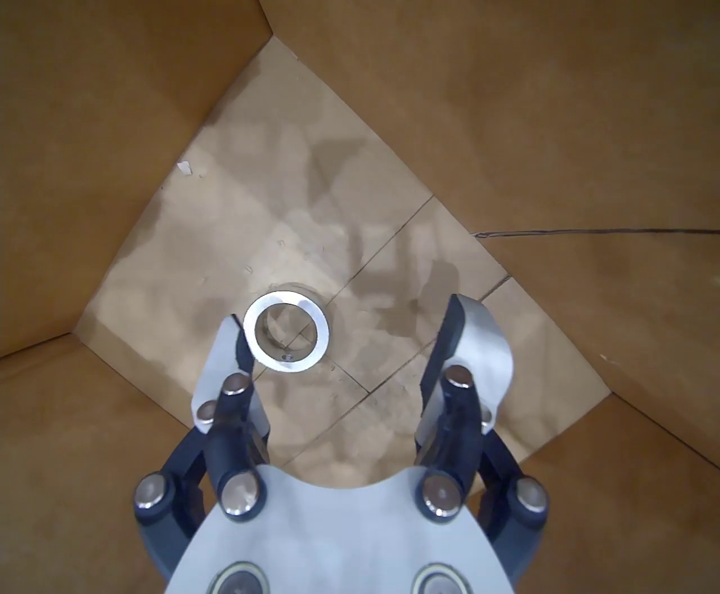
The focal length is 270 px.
Q: Along the viewing direction, how far away is the spot at <411, 286>, in centimeters? Leave out the unit.
A: 16.5
Q: From the camera's point of view, is the spot at <362, 331> more than 10 cm away? (yes/no)
A: Yes
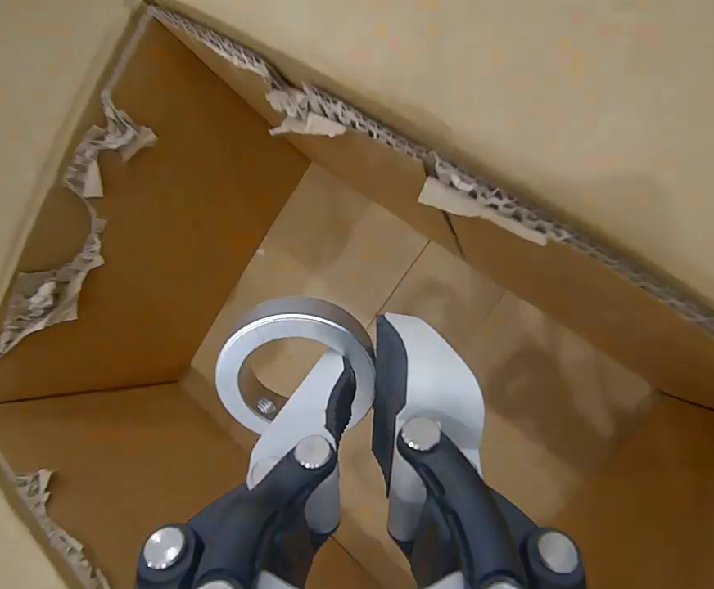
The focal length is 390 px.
Q: Along the viewing direction, how far away is the spot at <633, 511>, in centimeters? Leave out the unit.
A: 16.4
Q: From the camera's point of view, is the open cardboard box seen at <173, 218> more than 20 cm away? (yes/no)
A: Yes
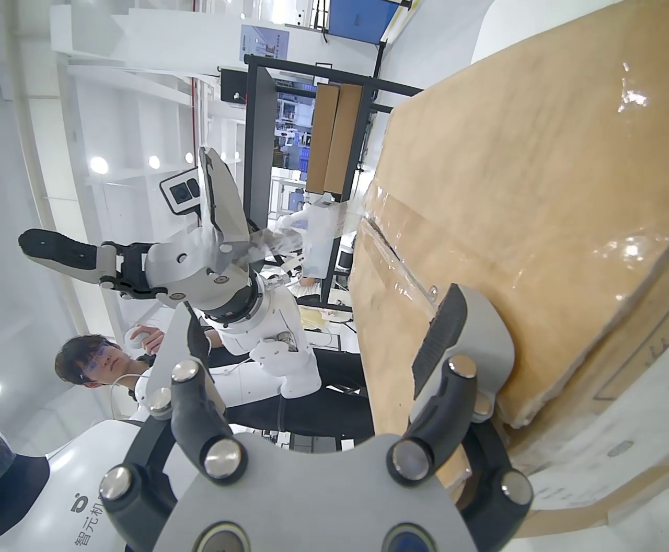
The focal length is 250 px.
Q: Along the viewing direction, how far away is the box seen at <522, 183>, in centimeters? Leave out the unit.
A: 8.7
Q: From the camera's point of view, is the spot at <483, 350> more than 20 cm away? (yes/no)
A: No
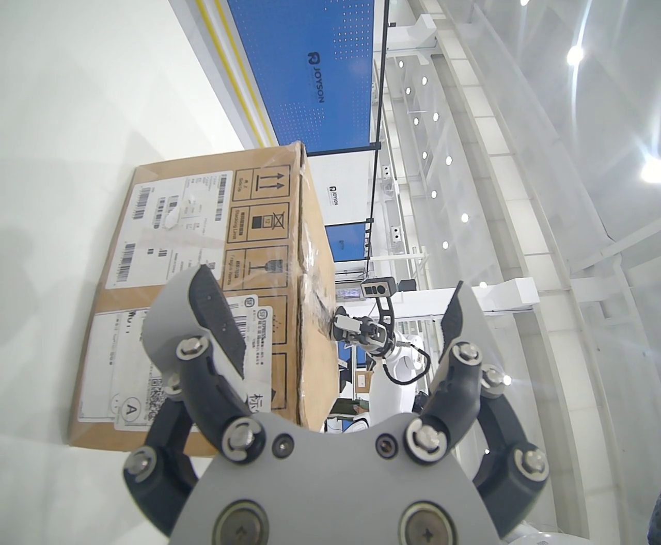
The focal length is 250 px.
Q: Along the viewing direction, how far away is the spot at <361, 103>, in centimeters? Leave out the unit.
A: 208.9
Q: From the camera's point of view, is the ceiling lamps seen at <575, 54> more than 600 cm away? (yes/no)
A: No
